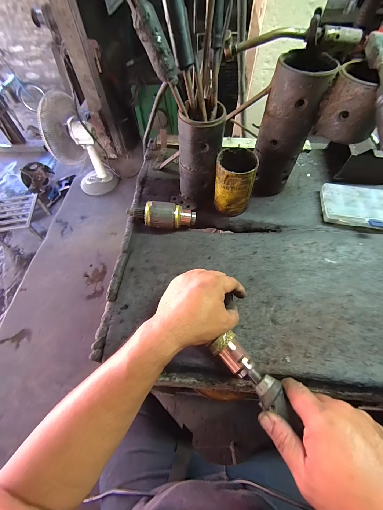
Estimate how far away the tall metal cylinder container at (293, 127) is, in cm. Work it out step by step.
Edges: (317, 48), (253, 191)
Physical span ≈ 30.7 cm
Apparent span = √((317 - 253)² + (191 - 48)²) = 157 px
Focal length ≈ 220 px
Distance = focal length · physical span / apparent span = 220 · 30.7 / 157 = 43.0 cm
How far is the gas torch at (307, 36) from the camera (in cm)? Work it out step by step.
Edges: (225, 42), (363, 31)
Physical span ≈ 21.7 cm
Apparent span = √((363 - 225)² + (42 - 31)²) = 138 px
Distance = focal length · physical span / apparent span = 220 · 21.7 / 138 = 34.6 cm
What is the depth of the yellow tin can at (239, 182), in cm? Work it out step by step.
Edges: (238, 147), (233, 216)
Physical span ≈ 13.9 cm
Apparent span = √((238 - 233)² + (216 - 147)²) = 69 px
Distance = focal length · physical span / apparent span = 220 · 13.9 / 69 = 44.3 cm
